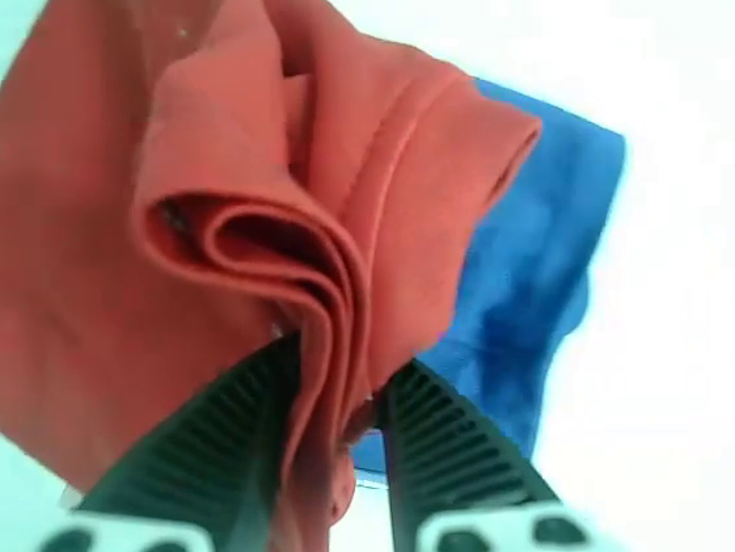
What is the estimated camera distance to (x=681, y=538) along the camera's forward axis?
259 millimetres

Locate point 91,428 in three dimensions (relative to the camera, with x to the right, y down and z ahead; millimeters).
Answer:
(-86, 47, 185)

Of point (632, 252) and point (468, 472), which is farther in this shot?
point (632, 252)

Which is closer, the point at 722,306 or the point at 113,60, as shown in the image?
the point at 113,60

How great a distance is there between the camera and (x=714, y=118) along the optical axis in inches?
8.90

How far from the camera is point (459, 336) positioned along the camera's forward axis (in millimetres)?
213

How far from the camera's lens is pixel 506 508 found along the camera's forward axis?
0.082 m

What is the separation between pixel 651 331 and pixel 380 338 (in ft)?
0.533

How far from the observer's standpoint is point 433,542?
0.074m

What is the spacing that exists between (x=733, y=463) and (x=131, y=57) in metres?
0.282

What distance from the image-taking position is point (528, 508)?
80mm

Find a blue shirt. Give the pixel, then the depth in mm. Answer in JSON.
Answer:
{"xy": [540, 262], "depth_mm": 216}

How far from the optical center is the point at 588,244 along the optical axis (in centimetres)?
22.0

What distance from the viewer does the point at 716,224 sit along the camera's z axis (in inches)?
9.22

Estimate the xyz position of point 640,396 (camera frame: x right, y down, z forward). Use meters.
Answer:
(0.111, 0.049, 0.243)

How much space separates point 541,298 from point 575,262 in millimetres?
19

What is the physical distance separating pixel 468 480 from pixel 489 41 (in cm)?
16.7

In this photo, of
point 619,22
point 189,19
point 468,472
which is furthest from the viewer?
point 619,22
